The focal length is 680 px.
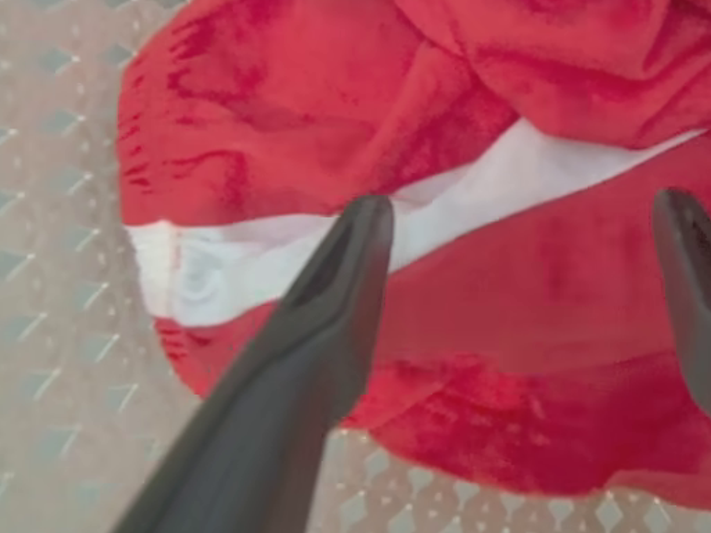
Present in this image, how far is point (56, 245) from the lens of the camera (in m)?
0.17

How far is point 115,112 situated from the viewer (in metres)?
0.17

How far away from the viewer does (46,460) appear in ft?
0.52

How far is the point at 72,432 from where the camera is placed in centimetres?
16.3

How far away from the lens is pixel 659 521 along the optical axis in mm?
161

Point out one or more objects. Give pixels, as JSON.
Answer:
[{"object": "red fabric", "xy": [599, 296]}]

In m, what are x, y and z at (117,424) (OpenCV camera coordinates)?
(-0.049, 0.033, 0.169)

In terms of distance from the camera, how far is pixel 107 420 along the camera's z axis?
168mm

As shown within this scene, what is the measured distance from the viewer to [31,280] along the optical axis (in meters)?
0.16

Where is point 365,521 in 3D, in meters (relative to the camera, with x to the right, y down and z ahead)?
(0.003, 0.056, 0.164)

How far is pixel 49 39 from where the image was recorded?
0.512ft
